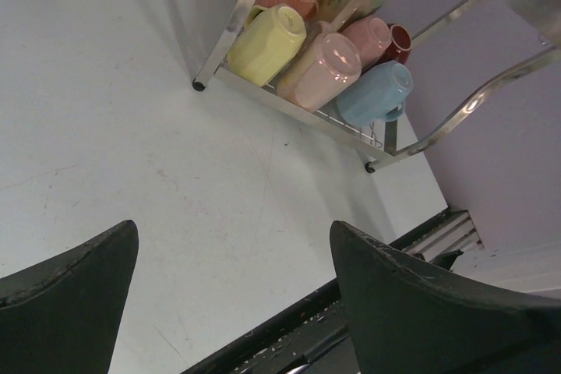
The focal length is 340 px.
1. gripper aperture needed for the mug at (326, 69)?
Roughly 8.1 centimetres.
2. If you measured from the camera, would the light blue cup or the mug at (326, 69) be closer?
The mug.
